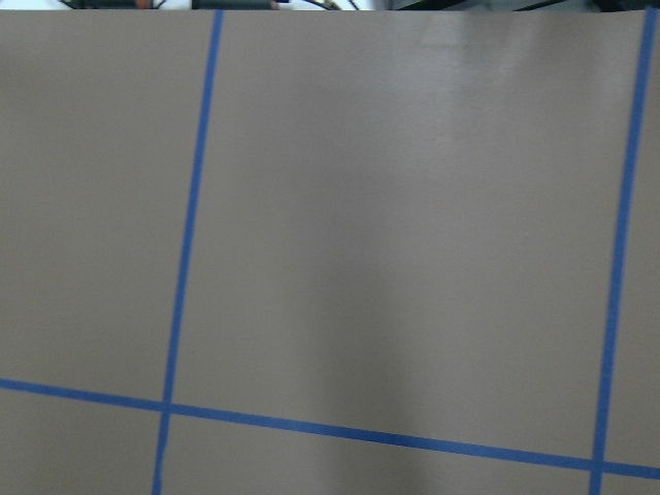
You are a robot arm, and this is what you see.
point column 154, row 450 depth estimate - 18.6 inches
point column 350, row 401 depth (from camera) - 17.5 inches
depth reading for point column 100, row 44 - 19.6 inches
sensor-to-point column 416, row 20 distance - 17.6 inches
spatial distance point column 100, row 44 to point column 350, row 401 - 17.5 inches
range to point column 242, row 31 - 18.7 inches
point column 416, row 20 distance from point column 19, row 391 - 21.7 inches
